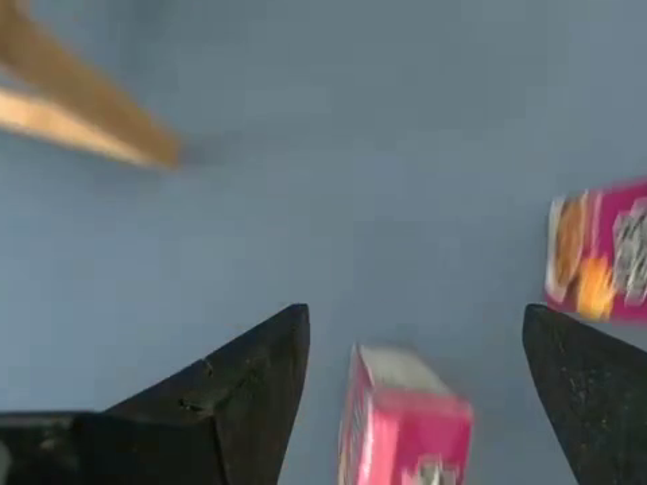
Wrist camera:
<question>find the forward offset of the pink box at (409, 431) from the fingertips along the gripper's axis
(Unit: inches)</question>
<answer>1.5 in more.</answer>
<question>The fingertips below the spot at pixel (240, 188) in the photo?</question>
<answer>Yes.</answer>
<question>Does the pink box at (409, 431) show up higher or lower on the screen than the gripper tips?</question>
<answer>The pink box at (409, 431) is lower in the picture.</answer>
